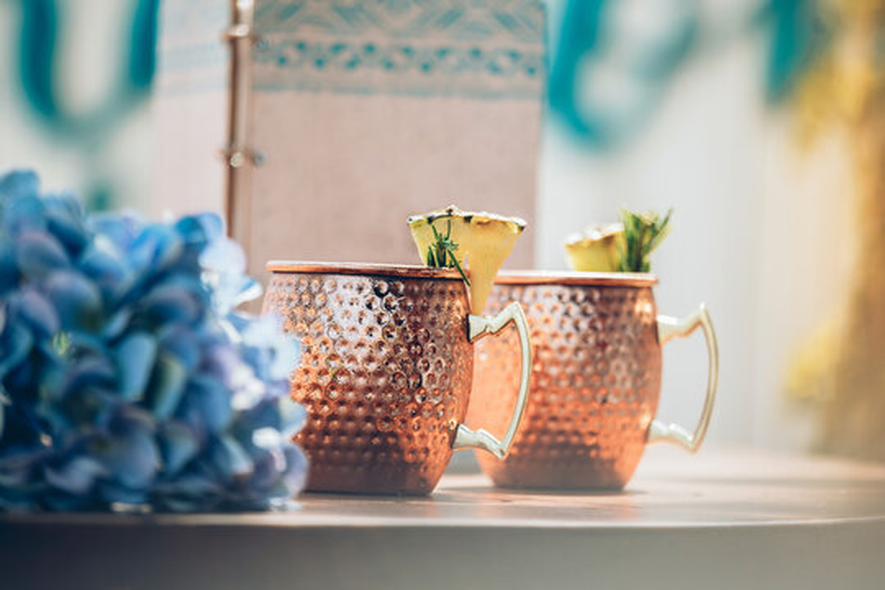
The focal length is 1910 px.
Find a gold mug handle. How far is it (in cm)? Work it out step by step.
Pixel: (521, 399)
Opposite edges: (489, 451), (510, 304)
Size in the image = √((510 − 489)² + (451 − 304)²) = 148 px
Actual size ≈ 6.2 cm
Depth = focal length × actual size / size in the image = 1910 × 6.2 / 148 = 80.0 cm
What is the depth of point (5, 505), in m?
0.67
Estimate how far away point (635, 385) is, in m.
0.86
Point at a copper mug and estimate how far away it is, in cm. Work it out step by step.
Pixel: (389, 371)
Opposite edges: (326, 266), (441, 476)
Size in the image = √((441 − 326)² + (476 − 266)²) = 239 px
Actual size ≈ 9.8 cm
Depth = focal length × actual size / size in the image = 1910 × 9.8 / 239 = 78.3 cm
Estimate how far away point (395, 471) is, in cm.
78.7
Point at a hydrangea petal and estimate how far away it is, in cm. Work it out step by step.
Pixel: (135, 364)
Opposite edges: (128, 400), (141, 331)
Size in the image = √((141 − 128)² + (400 − 331)²) = 70 px
Actual size ≈ 2.4 cm
Depth = focal length × actual size / size in the image = 1910 × 2.4 / 70 = 65.5 cm
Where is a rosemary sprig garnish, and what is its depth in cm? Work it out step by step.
Pixel: (444, 253)
Opposite edges: (431, 223), (467, 285)
Size in the image = √((467 − 431)² + (285 − 223)²) = 72 px
Actual size ≈ 3.0 cm
Depth = focal length × actual size / size in the image = 1910 × 3.0 / 72 = 79.6 cm
